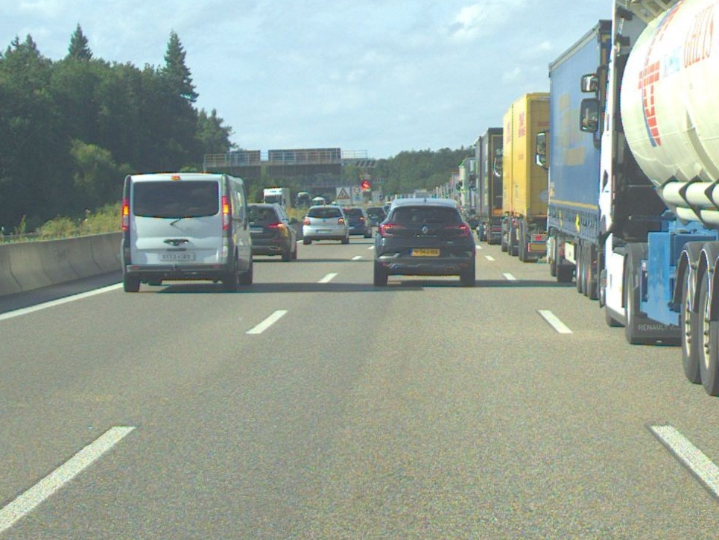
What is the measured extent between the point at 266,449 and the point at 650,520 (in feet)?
13.3

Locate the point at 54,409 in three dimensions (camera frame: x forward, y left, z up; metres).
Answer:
(18.74, 2.22, -1.00)

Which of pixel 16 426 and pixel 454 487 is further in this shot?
pixel 16 426

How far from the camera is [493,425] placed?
17267 millimetres

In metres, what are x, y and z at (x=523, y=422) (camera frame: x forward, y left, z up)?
(17.64, -1.13, -1.05)

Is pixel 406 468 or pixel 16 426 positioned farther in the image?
pixel 16 426

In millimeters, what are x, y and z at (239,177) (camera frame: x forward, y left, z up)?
(41288, 1931, 1493)

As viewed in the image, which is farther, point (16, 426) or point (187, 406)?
point (187, 406)

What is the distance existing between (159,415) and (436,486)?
193 inches

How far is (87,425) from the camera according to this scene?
17.4m

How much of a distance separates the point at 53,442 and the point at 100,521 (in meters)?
3.99

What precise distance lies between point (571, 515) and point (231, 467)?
289 cm

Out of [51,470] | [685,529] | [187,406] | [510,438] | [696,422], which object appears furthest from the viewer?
[187,406]

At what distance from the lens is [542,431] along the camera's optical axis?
55.7ft

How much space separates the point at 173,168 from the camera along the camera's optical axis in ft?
136

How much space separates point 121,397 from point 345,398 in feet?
5.64

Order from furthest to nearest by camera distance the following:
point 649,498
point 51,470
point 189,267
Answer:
1. point 189,267
2. point 51,470
3. point 649,498

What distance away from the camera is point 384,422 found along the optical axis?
17570mm

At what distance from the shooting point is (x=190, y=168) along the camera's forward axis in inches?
1625

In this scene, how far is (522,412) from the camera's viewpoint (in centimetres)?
1832

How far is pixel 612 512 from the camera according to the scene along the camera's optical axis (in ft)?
41.1

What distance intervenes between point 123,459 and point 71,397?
450 centimetres

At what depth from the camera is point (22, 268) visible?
41786 mm
